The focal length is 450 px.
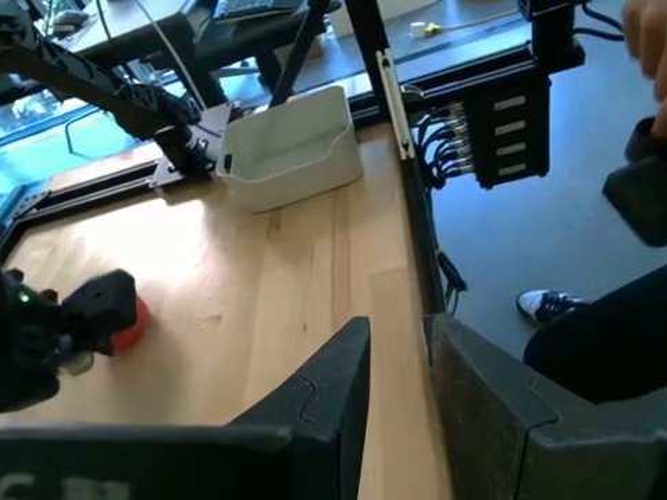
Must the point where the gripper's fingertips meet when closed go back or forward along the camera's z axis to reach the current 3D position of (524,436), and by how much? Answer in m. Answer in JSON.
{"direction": "back", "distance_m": 0.052}

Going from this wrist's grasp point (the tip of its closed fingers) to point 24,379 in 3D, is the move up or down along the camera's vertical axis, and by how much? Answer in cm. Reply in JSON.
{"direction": "down", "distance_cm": 8.7}

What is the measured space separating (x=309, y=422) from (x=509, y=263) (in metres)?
1.543

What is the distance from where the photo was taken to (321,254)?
1.844 ft

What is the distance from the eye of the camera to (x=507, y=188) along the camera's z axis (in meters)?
1.711

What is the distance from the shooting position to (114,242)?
0.747 m

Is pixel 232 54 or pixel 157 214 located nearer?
pixel 157 214

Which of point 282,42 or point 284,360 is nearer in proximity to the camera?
point 284,360

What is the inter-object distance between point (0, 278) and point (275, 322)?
0.255 metres

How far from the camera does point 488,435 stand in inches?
2.71

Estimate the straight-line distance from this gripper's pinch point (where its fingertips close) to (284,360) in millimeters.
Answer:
389

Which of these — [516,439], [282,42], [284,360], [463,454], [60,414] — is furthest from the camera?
[282,42]

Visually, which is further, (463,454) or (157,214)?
(157,214)

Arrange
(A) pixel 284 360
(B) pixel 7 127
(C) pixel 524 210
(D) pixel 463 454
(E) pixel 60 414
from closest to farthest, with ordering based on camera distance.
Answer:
(D) pixel 463 454, (A) pixel 284 360, (E) pixel 60 414, (C) pixel 524 210, (B) pixel 7 127

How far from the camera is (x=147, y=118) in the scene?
0.682m

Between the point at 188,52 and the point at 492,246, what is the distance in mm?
1114

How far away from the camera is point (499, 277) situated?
145.8cm

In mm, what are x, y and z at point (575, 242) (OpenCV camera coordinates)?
(804, -26, 1444)

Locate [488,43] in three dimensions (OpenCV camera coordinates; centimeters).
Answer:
(87.9, -116.9, 250.1)

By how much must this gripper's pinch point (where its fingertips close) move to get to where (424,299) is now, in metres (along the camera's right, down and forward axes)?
(0.080, 0.032, 0.360)

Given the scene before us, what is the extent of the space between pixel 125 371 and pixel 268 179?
296 mm

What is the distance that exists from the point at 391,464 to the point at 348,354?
0.337 meters

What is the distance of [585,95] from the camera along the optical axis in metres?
1.924

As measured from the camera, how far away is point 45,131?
11.908ft

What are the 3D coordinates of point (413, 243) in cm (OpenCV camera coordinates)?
(9.4, -0.7, 52.5)

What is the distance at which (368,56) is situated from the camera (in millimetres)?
625

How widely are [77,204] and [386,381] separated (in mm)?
700
